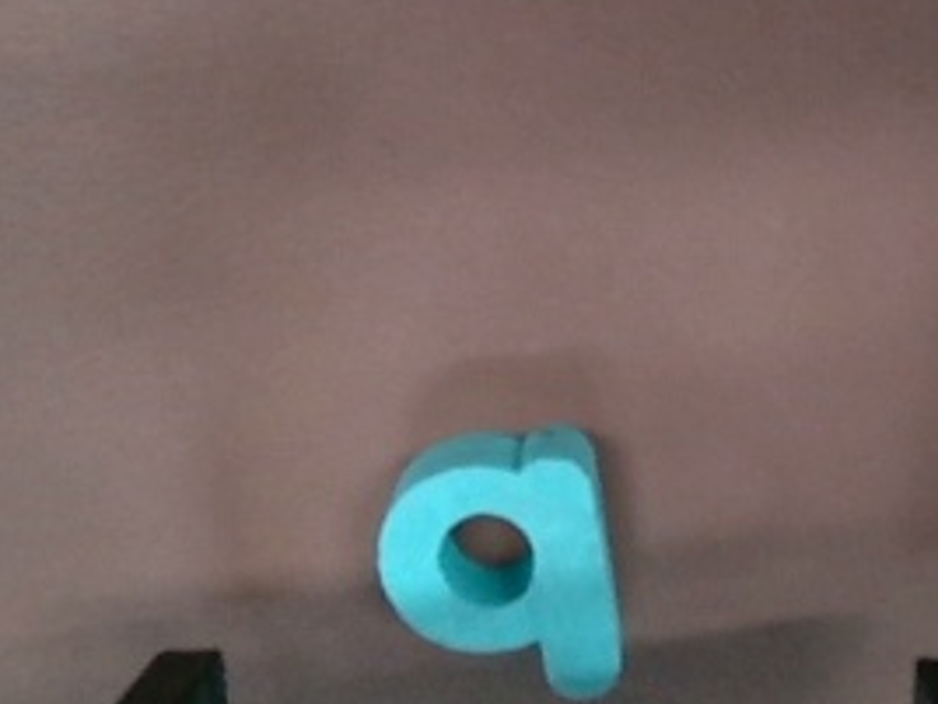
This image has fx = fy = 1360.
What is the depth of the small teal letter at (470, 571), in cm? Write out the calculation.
Actual size ≈ 2.5 cm
Edge pixels: (383, 579), (610, 560)
Size in the image = √((610 − 383)² + (579 − 560)²) = 228 px
Distance from the camera = focal length × actual size ÷ size in the image = 1360 × 2.5 ÷ 228 = 14.9 cm
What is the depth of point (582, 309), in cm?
14.6
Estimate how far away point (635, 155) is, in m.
0.141
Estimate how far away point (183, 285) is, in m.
0.143
